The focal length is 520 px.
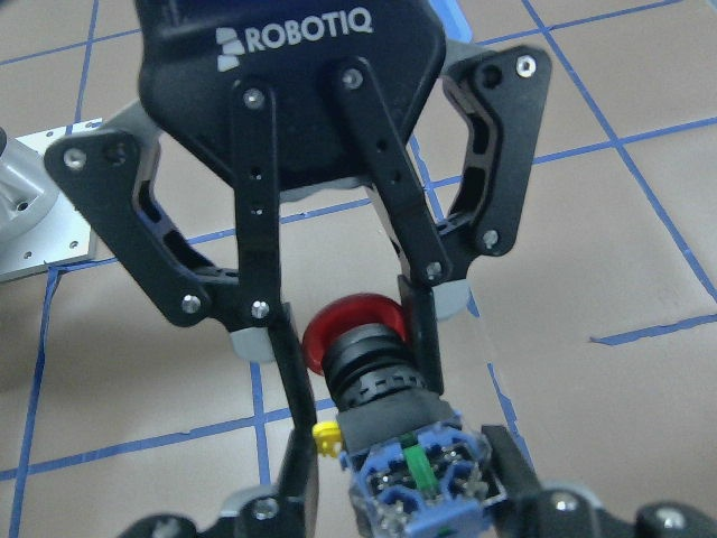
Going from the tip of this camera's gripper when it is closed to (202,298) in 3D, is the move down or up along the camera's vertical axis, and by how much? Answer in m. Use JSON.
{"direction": "up", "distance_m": 0.049}

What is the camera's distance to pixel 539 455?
1.540ft

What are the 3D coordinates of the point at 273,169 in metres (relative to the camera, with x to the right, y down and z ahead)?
(-0.023, -0.026, 0.138)

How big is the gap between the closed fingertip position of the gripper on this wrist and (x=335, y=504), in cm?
34.5

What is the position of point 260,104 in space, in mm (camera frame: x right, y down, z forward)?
(-25, -41, 131)

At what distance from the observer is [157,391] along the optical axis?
547mm

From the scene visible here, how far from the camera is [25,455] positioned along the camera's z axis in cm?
52.8

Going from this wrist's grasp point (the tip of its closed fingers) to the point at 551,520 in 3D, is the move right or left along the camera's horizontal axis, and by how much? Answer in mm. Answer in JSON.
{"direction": "right", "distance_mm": 26}

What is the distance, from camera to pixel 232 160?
0.139 m

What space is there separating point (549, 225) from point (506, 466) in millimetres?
507

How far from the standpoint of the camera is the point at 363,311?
171mm

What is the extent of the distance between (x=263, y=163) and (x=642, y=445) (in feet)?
1.531

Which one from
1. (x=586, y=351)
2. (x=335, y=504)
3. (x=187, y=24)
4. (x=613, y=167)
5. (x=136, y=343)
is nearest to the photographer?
(x=187, y=24)

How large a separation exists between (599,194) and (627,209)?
0.035m

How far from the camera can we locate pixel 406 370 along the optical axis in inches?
6.09

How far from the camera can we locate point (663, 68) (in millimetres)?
697

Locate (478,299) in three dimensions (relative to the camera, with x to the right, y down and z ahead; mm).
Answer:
(126, 33, 556)

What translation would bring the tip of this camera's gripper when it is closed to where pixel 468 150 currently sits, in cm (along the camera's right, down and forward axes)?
(2.2, -9.5, 0.5)

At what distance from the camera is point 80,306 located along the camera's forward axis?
61.4 centimetres

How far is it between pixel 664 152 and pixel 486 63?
1.948 ft

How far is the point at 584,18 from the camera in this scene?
0.769 m

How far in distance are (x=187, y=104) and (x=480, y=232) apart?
3.50 inches

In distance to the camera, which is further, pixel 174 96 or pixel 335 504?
pixel 335 504

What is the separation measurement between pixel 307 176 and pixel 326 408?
363 mm

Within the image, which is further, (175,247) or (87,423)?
(87,423)

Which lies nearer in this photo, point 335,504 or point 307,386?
point 307,386

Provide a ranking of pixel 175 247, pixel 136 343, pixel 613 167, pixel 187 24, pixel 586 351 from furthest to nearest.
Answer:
1. pixel 613 167
2. pixel 136 343
3. pixel 586 351
4. pixel 175 247
5. pixel 187 24
